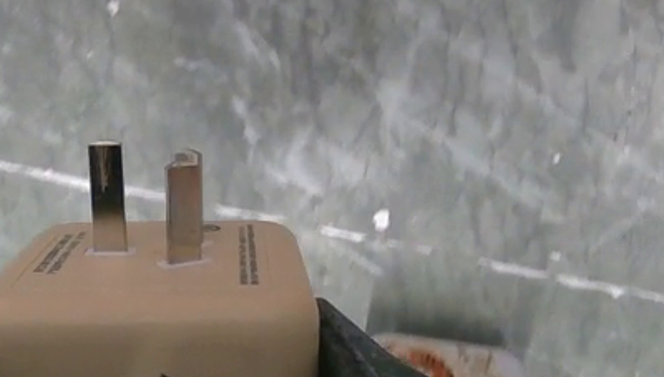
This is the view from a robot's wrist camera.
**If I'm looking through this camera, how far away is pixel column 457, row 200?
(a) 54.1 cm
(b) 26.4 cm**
b

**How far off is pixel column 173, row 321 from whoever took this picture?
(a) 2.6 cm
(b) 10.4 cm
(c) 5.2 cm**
b

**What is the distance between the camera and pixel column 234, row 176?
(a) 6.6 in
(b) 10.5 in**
b

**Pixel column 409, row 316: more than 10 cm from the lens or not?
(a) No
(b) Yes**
b

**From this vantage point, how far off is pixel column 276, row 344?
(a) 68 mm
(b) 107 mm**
b

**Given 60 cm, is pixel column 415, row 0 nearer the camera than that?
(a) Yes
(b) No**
a

